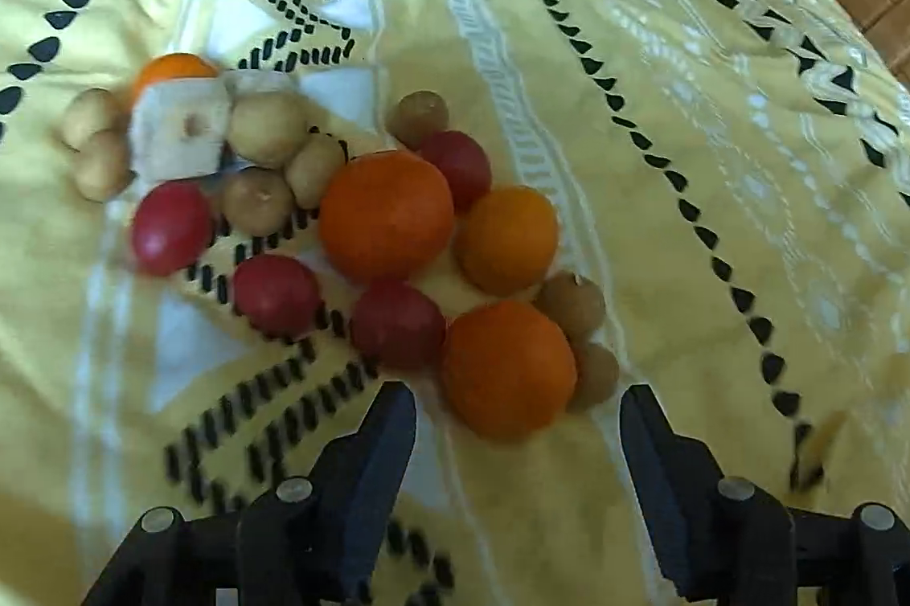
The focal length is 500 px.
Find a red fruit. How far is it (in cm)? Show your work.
Position in the image: (396, 324)
Edge pixels: (353, 309), (441, 342)
Size in the image = sqrt((441 - 353)^2 + (342 - 309)^2) = 94 px
True size ≈ 2.7 cm
Depth = focal length * true size / size in the image = 500 * 2.7 / 94 = 14.4 cm
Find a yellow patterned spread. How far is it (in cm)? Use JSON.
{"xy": [686, 153], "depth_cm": 27.8}
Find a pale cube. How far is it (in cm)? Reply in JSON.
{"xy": [178, 128], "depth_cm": 11.2}
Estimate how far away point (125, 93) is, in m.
0.13
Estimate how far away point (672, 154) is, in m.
0.27
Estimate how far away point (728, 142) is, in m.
0.32
